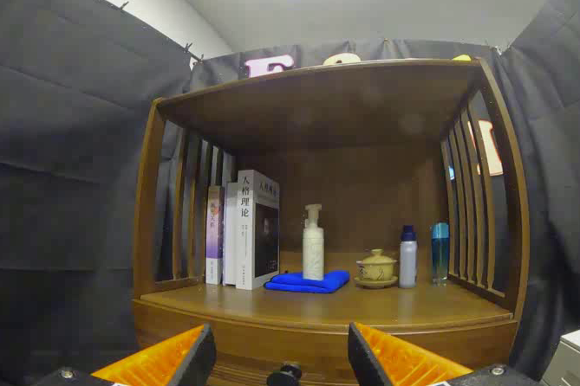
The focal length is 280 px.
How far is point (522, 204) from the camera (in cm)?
24.2
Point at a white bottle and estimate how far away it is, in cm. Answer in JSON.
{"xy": [313, 233], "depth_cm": 57.9}
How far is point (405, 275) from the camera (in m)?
0.499
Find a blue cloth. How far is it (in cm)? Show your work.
Location: (290, 280)
Edges: (264, 285), (347, 280)
Size in the image = sqrt((347 - 264)**2 + (285 - 280)**2) = 83 px
True size ~ 16.8 cm
Distance = focal length * true size / size in the image = 280 * 16.8 / 83 = 56.7 cm
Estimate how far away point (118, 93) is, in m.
0.986
